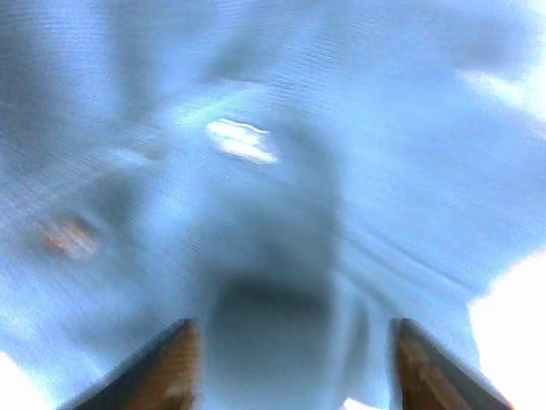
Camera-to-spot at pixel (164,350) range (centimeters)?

Approx. 7.7 cm.

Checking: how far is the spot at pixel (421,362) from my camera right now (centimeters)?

Approx. 7.4 cm.

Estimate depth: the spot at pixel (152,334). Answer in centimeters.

Approx. 13.4 cm.

